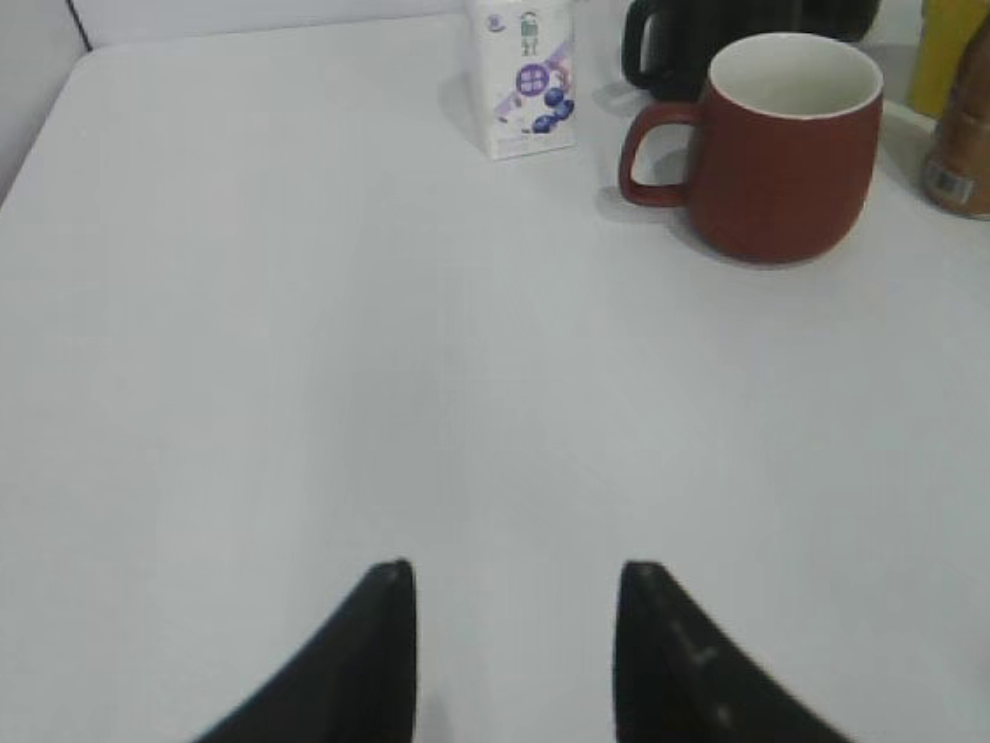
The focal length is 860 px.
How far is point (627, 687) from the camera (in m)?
0.108
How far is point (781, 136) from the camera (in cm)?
38.3
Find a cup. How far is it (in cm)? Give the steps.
Position in the image: (780, 206)
Endpoints: (646, 109), (871, 173)
Size in pixels = √((871 − 646)² + (173 − 109)²) = 234 px
Physical size ≈ 10.8 cm
Distance from the camera = focal length × physical size ÷ size in pixels = 860 × 10.8 ÷ 234 = 39.7 cm
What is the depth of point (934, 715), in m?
0.278
